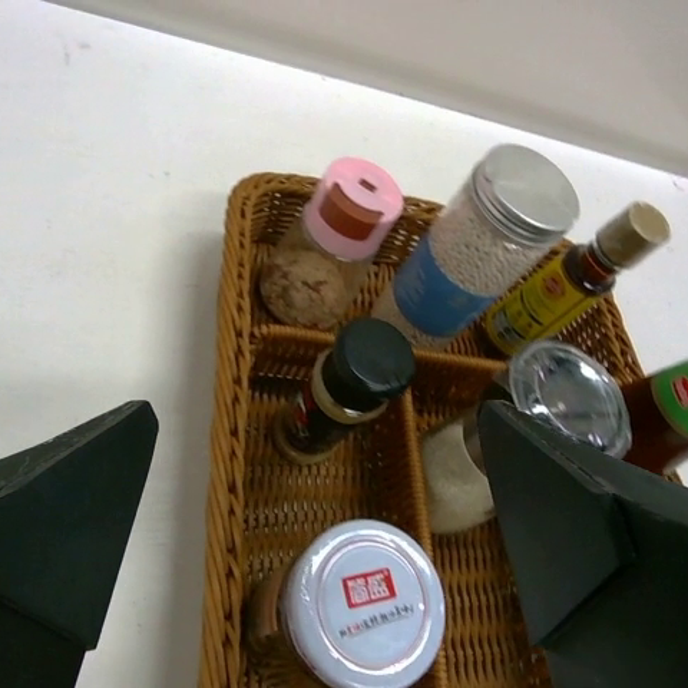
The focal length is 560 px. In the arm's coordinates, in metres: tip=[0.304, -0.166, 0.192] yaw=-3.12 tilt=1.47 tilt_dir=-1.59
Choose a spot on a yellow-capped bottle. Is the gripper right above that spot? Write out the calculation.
Yellow-capped bottle: at (579, 275)
Spot straight below the gripper: (220, 531)
Error right in the picture ≈ 0.187 m
Error up in the picture ≈ 0.153 m
Picture right, in the arm's axes = (cos(yaw), sin(yaw)) = (cos(-3.12), sin(-3.12)) = (-1.000, -0.022)
Picture up, in the arm's axes = (-sin(yaw), cos(yaw)) = (0.022, -1.000)
Move = error right × picture right + error up × picture up = 0.187 × (-1.000, -0.022) + 0.153 × (0.022, -1.000) = (-0.184, -0.157) m
Target = tip + move = (0.304, -0.166) + (-0.184, -0.157) = (0.120, -0.323) m
Distance to move = √((-0.184)² + (-0.157)²) = 0.242 m
Lined up (within 0.02 m)? 0.242 ≥ 0.02, so no
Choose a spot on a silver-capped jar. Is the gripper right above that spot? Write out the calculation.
Silver-capped jar: at (509, 214)
Spot straight below the gripper: (220, 531)
Error right in the picture ≈ 0.106 m
Error up in the picture ≈ 0.137 m
Picture right, in the arm's axes = (cos(yaw), sin(yaw)) = (cos(-3.12), sin(-3.12)) = (-1.000, -0.022)
Picture up, in the arm's axes = (-sin(yaw), cos(yaw)) = (0.022, -1.000)
Move = error right × picture right + error up × picture up = 0.106 × (-1.000, -0.022) + 0.137 × (0.022, -1.000) = (-0.103, -0.139) m
Target = tip + move = (0.304, -0.166) + (-0.103, -0.139) = (0.201, -0.305) m
Distance to move = √((-0.103)² + (-0.139)²) = 0.173 m
Lined up (within 0.02 m)? 0.173 ≥ 0.02, so no
